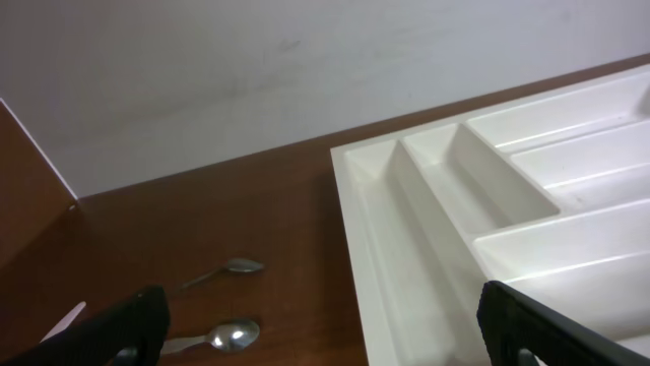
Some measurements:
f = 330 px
Are the robot's fingers to the right of the white container near (498, 193)? (Y/N)
N
To move away from the spoon near (231, 337), should the gripper go up or down in the image?
up
Moving the spoon near (231, 337) horizontally to reach the white container near (498, 193): right or left?
right
If someone slid the white container near (498, 193) over to the spoon near (231, 337), would it travel up or down in the frame?
down
